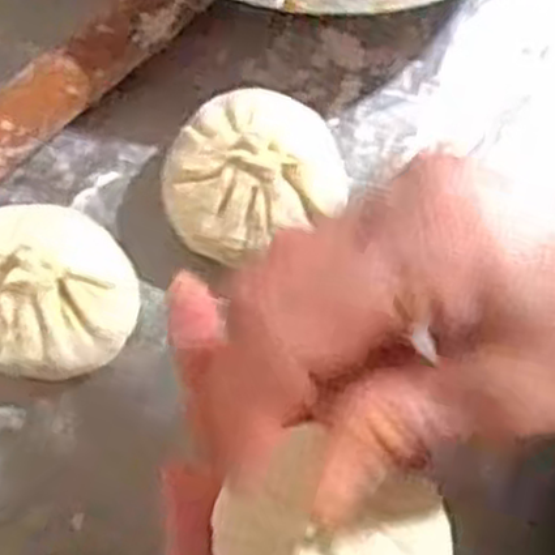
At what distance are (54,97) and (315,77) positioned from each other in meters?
0.108

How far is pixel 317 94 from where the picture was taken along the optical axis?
16.85 inches

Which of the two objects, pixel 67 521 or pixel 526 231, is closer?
pixel 526 231

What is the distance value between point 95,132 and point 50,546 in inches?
6.62

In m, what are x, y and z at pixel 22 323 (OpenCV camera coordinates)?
(-0.092, 0.017, 0.368)

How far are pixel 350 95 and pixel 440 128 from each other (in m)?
0.041

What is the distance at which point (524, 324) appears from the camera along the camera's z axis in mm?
209

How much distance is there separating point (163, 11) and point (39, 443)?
0.180 metres

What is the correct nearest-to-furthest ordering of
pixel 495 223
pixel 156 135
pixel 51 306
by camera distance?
pixel 495 223, pixel 51 306, pixel 156 135

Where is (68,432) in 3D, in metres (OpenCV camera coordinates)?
(-0.083, 0.062, 0.402)

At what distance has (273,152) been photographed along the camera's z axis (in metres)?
0.370

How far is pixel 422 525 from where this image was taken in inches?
10.86

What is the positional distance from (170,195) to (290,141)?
2.06 inches

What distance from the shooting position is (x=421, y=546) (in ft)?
0.903

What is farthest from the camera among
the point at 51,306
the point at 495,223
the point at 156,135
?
the point at 156,135

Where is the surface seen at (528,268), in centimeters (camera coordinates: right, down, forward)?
(5.2, -0.2, 20.7)

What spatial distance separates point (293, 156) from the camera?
37.8cm

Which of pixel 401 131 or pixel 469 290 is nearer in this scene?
pixel 469 290

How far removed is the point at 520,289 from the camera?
0.682 ft

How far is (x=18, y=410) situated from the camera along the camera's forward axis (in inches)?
15.90

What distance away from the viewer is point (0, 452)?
40.1 centimetres

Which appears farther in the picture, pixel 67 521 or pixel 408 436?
pixel 67 521

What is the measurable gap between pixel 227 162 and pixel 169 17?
79 millimetres
